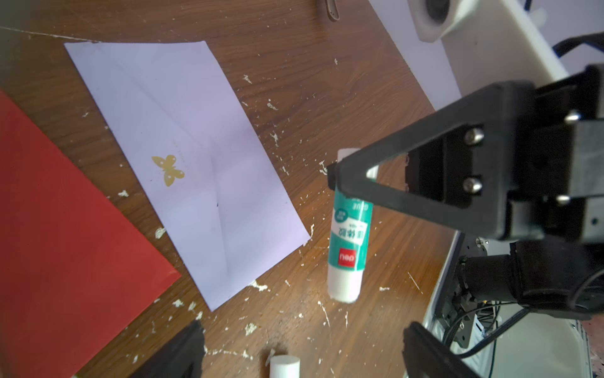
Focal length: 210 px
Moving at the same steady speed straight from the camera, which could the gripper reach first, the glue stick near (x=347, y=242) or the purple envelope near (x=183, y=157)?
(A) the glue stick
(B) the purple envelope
A

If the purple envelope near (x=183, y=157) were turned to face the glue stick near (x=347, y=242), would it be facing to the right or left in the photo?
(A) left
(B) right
B

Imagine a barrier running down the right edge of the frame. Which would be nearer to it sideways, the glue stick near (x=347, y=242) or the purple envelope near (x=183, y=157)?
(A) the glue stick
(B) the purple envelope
A

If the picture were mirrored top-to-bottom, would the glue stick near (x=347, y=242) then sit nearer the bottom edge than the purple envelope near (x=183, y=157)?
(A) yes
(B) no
B

